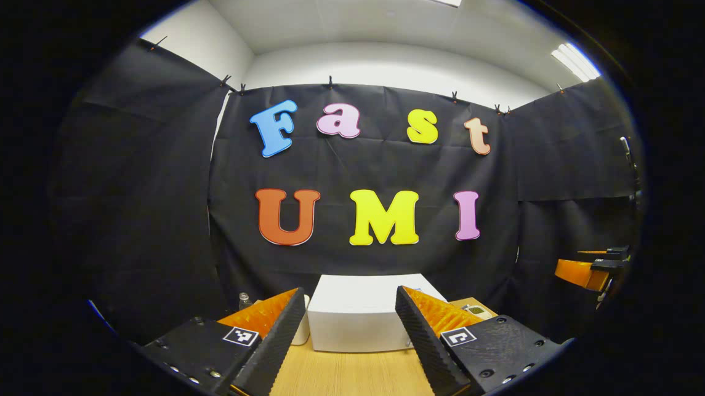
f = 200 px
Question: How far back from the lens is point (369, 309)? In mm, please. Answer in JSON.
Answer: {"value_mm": 430}

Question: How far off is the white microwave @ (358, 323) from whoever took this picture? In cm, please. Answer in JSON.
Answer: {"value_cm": 41.0}

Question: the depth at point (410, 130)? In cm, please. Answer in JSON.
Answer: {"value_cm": 96.1}

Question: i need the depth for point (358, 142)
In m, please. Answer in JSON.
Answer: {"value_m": 0.934}

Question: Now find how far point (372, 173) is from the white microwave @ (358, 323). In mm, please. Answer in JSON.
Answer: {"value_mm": 724}

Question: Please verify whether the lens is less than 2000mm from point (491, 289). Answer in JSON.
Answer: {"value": true}

